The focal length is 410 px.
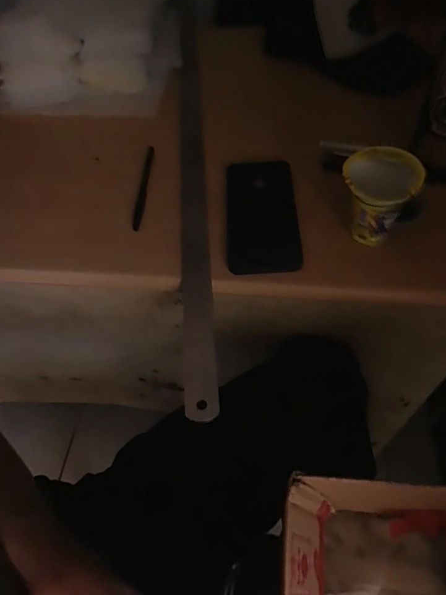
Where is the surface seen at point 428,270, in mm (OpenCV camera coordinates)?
(214, -28, 420)

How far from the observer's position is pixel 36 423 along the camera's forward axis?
39.98 inches

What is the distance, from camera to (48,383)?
2.903ft

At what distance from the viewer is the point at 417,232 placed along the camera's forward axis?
437mm

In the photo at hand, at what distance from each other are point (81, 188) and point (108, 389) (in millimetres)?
504

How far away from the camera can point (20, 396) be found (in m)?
0.958

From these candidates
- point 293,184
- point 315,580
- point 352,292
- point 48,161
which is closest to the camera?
point 315,580

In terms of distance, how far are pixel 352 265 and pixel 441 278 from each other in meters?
0.092

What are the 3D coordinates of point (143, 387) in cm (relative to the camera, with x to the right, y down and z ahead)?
(-15.8, 18.0, 83.9)

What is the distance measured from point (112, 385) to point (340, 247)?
593mm

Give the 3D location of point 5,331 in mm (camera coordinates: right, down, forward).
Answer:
(-336, 53, 654)

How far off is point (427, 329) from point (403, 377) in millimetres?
154

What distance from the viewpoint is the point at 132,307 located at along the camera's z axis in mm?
530

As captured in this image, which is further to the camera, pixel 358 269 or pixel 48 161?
pixel 48 161

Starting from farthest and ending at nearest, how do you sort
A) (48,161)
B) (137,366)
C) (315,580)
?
(137,366)
(48,161)
(315,580)

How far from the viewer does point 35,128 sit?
631mm

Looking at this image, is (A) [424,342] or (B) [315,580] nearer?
(B) [315,580]

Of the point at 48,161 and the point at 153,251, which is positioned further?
the point at 48,161

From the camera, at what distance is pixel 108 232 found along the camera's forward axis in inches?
18.60

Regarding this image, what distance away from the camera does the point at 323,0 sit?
0.597m

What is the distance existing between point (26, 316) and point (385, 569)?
52.8 centimetres

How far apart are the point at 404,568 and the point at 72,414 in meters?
0.833

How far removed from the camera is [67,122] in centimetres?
61.4
